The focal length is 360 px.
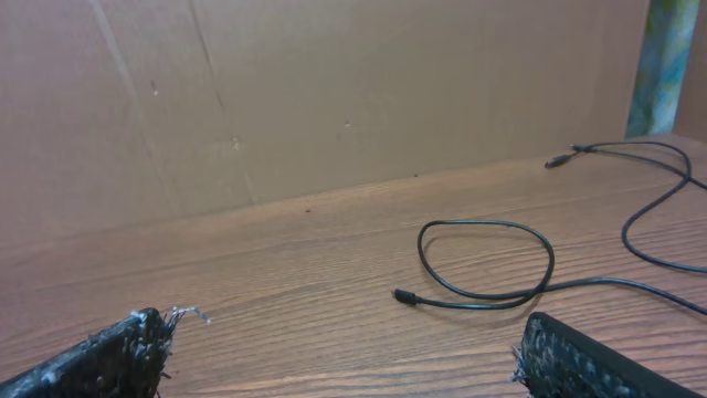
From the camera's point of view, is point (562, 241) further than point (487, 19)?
No

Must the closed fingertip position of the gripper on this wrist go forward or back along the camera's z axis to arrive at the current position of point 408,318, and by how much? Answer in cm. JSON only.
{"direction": "forward", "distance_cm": 24.4}

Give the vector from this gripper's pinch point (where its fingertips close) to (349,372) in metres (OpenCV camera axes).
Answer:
(0.000, 0.111, 0.203)

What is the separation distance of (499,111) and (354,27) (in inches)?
10.73

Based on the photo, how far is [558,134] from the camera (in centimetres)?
60.9

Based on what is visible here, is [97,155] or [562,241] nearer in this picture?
[562,241]

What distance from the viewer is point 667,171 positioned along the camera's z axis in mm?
493

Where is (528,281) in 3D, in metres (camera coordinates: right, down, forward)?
(0.177, 0.083, 0.354)

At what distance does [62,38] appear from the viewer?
21.05 inches

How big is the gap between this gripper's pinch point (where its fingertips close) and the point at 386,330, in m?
0.254

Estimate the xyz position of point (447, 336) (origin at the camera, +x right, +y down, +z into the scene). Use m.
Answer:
(0.085, 0.122, 0.312)

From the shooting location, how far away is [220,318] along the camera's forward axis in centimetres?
38.5

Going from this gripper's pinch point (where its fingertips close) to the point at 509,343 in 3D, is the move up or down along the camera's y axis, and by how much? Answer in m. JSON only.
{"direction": "down", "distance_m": 0.085}

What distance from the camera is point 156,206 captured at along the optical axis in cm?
65.0

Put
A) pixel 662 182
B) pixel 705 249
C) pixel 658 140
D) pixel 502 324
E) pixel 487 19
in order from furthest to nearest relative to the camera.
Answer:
pixel 658 140 > pixel 487 19 > pixel 662 182 > pixel 705 249 > pixel 502 324

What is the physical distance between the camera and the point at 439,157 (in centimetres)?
62.2

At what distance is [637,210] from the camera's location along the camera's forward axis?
1.392 ft

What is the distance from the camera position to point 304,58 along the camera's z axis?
0.553 meters

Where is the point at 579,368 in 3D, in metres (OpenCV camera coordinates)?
(0.046, 0.035, 0.072)

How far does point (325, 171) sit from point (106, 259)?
1.232ft

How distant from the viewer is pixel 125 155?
61.0 cm

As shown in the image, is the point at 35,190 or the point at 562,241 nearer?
the point at 562,241

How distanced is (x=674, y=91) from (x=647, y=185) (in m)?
0.235

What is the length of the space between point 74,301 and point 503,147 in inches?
26.91

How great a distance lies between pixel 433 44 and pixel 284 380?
0.495 metres

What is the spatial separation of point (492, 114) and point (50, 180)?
2.539 feet

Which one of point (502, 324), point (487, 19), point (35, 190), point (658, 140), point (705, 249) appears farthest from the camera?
point (35, 190)
